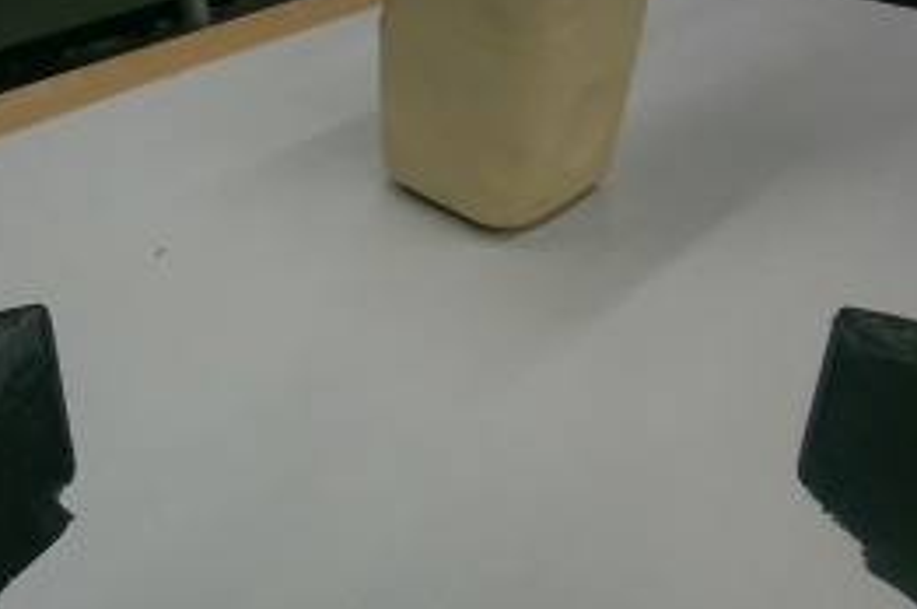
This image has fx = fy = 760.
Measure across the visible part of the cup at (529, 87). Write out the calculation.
Physical span ≈ 9.7 cm
Endpoints: (379, 87), (628, 87)
Apparent span = 628 - 379 = 249 px
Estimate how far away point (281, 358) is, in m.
0.258
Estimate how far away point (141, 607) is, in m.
0.191
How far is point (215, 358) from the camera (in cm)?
25.8
